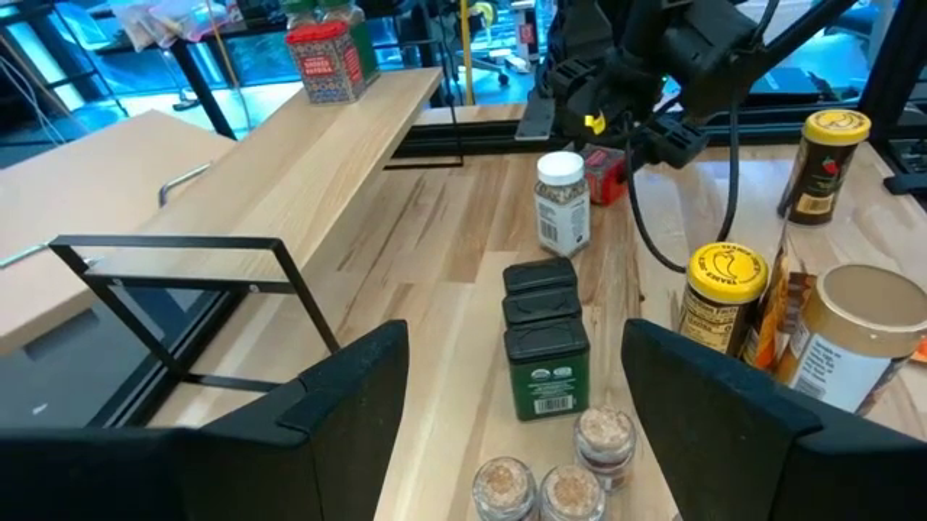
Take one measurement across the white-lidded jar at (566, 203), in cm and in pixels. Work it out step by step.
Physical size ≈ 5.6 cm
Edges: (534, 207), (590, 201)
Size in pixels = √((590 - 534)² + (207 - 201)²) = 56 px
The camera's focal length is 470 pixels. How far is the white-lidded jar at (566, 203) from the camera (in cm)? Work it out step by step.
Distance from the camera = focal length × physical size / size in pixels = 470 × 5.6 / 56 = 47.0 cm
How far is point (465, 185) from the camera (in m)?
0.66
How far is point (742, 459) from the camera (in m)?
0.07
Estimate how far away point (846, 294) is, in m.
0.28
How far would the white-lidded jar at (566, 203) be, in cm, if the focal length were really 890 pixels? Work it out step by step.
Distance from the camera = focal length × physical size / size in pixels = 890 × 5.6 / 56 = 89.0 cm
